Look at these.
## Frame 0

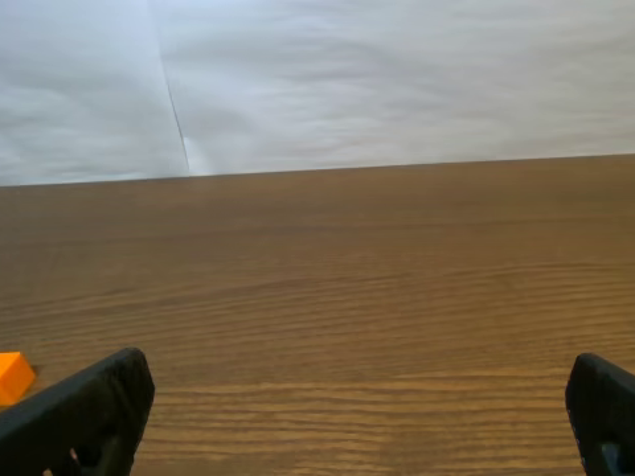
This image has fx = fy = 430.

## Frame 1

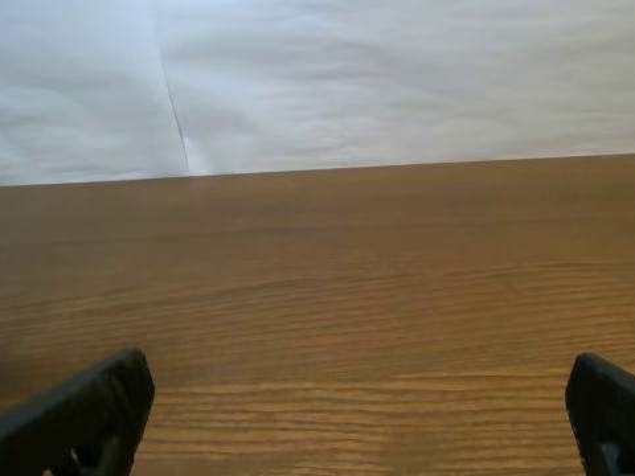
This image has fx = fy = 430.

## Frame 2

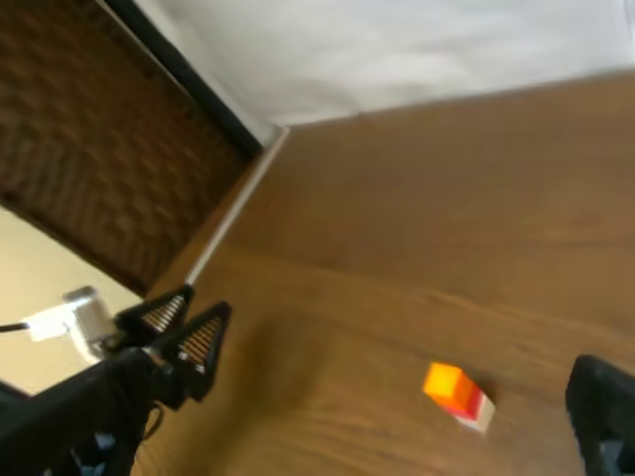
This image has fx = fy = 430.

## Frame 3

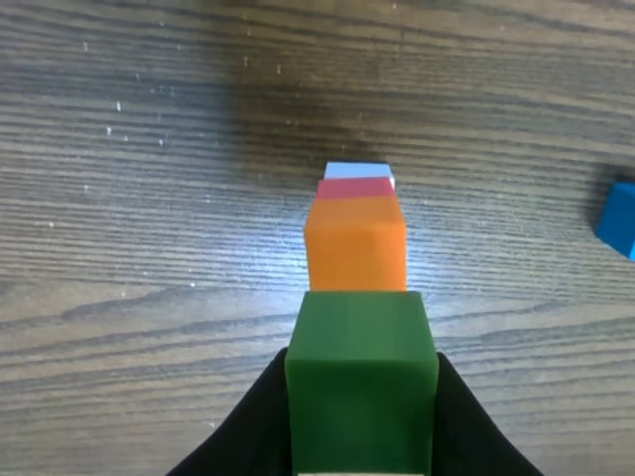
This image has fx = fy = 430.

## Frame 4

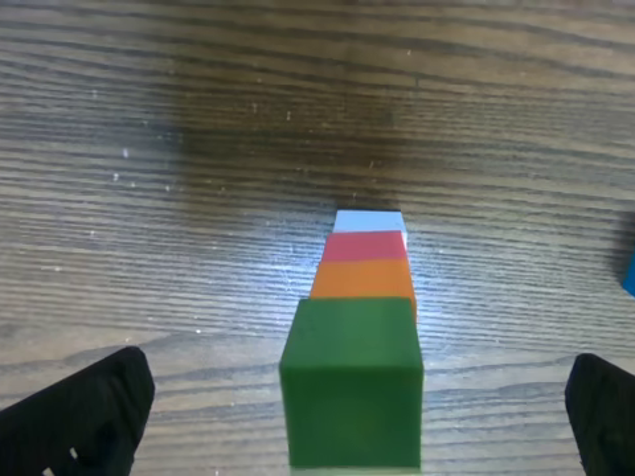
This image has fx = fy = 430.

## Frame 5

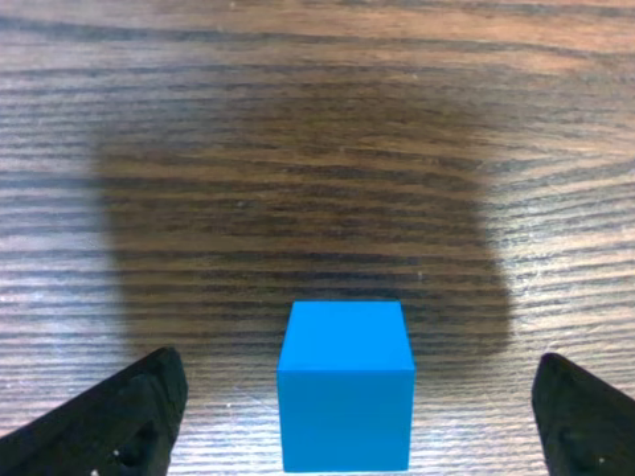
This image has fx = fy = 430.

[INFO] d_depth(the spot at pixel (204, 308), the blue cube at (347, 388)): 26 mm
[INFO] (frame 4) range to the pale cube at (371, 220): 161 mm
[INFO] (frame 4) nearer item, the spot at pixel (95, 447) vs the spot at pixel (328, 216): the spot at pixel (95, 447)
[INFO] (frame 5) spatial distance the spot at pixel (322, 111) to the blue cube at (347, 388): 55 mm
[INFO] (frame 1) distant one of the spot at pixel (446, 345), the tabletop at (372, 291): the tabletop at (372, 291)
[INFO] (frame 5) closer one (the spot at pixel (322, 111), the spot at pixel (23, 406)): the spot at pixel (322, 111)
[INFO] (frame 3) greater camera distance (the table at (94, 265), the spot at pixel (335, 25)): the table at (94, 265)
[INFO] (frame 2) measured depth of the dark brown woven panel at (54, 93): 934 mm
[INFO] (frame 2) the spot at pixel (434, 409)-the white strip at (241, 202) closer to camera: the spot at pixel (434, 409)
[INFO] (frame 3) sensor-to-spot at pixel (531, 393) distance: 218 mm
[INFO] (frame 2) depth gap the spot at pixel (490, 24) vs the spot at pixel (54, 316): 209 mm
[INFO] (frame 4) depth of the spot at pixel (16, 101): 174 mm
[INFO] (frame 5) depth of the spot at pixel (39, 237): 102 mm
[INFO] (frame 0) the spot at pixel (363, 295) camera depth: 395 mm
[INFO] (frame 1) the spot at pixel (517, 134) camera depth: 604 mm
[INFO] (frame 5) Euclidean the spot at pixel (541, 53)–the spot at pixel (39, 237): 114 mm
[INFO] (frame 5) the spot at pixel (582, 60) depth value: 83 mm
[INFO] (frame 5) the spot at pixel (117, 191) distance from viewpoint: 97 mm
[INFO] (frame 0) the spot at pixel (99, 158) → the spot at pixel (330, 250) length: 402 mm
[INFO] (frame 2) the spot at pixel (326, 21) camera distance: 775 mm
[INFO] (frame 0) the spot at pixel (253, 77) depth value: 583 mm
